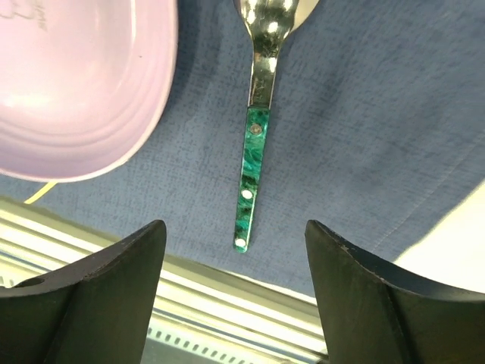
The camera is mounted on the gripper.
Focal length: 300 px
gripper has to go left to reach the lilac plate at <76, 83>? Reply YES or NO. Answer: YES.
what sideways move puts the gripper in line with the aluminium rail at <227, 303>? Report lengths in centimetres. Write numbers in words. Answer: One centimetre left.
What's the left-right separation from the fingertips to the green handle at <252, 167>? Report lengths in centimetres. Write numbers in words. Answer: One centimetre right.
Approach-axis distance from fingertips to the green handle at <252, 167>, please. Report lengths in centimetres. Write numbers in words. Answer: Four centimetres.
The aluminium rail at <227, 303> is how far from the camera? Report lengths in centimetres. Write numbers in words. Answer: Twenty-eight centimetres.
